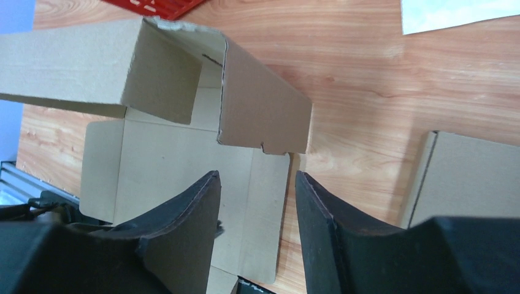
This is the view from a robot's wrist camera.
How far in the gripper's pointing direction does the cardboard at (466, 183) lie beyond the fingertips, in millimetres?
17 mm
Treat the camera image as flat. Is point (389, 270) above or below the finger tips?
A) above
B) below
B)
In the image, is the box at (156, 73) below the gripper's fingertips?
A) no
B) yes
A)
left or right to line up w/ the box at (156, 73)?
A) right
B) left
B)
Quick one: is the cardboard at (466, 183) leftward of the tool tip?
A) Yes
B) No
B)
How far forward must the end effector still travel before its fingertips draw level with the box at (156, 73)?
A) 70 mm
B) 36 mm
A)
